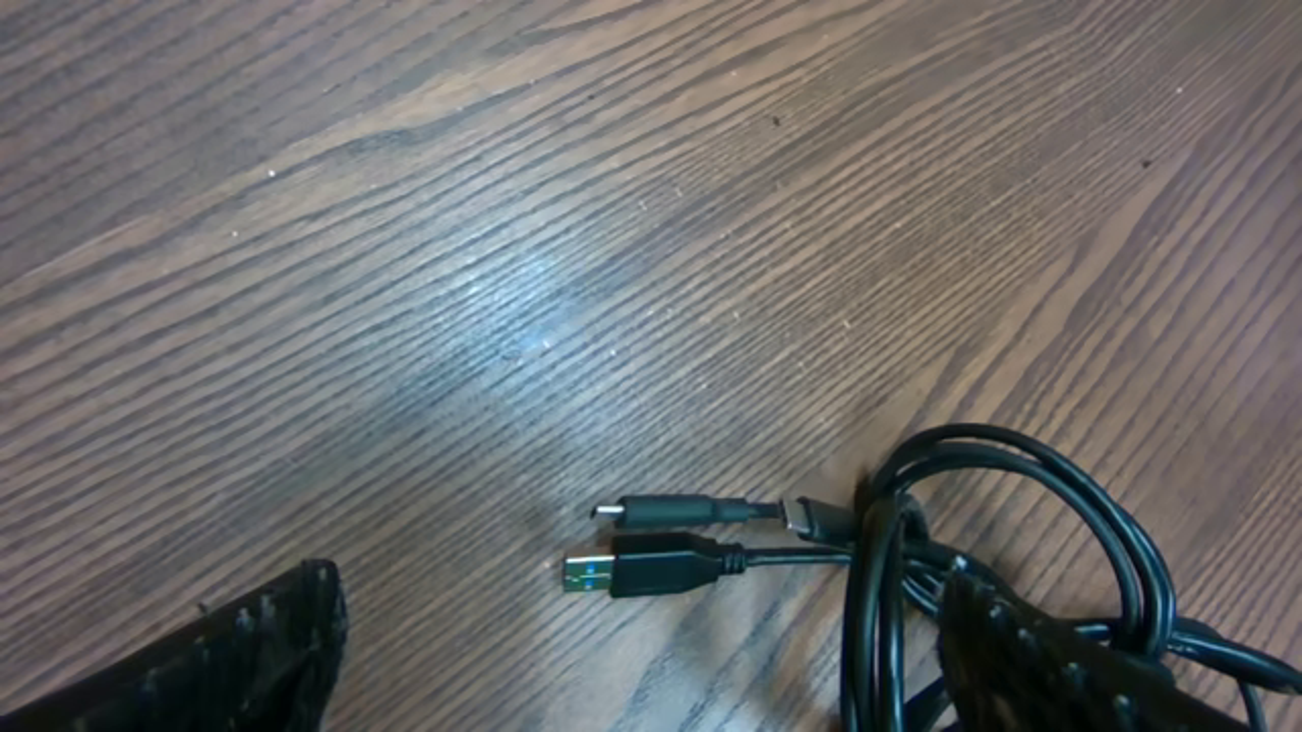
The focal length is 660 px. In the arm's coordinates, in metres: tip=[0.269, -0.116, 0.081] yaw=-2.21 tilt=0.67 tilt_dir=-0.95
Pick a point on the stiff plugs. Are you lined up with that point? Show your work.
Stiff plugs: pixel (662, 566)
Going straight down, the gripper lands at: (580, 551)
Offset right in the image ≈ 0.021 m
Offset up in the image ≈ -0.003 m
Image right, in the arm's axes = (cos(yaw), sin(yaw)) = (cos(-2.21), sin(-2.21)) = (-0.597, -0.803)
Image up, in the arm's axes = (-sin(yaw), cos(yaw)) = (0.803, -0.597)
Move = offset right × image right + offset up × image up = 0.021 × (-0.597, -0.803) + (-0.003) × (0.803, -0.597) = (-0.015, -0.015) m
New position = tip + move = (0.269, -0.116) + (-0.015, -0.015) = (0.254, -0.131) m
Distance to move = √((-0.015)² + (-0.015)²) = 0.021 m
Lined up (within 0.02 m)? 0.021 ≥ 0.02, so no
